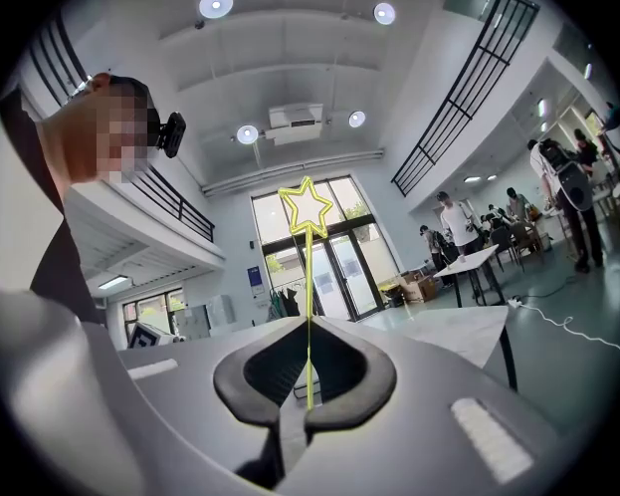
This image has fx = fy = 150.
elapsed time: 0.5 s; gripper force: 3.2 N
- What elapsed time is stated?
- The stated elapsed time is 0.5 s.
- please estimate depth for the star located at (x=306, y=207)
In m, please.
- 4.41 m
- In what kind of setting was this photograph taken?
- A large indoor hall
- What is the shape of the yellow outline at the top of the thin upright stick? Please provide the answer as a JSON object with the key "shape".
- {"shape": "star"}
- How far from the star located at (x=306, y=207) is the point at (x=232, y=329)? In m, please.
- 3.72 m
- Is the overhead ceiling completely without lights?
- No, several round lights are mounted on the ceiling.
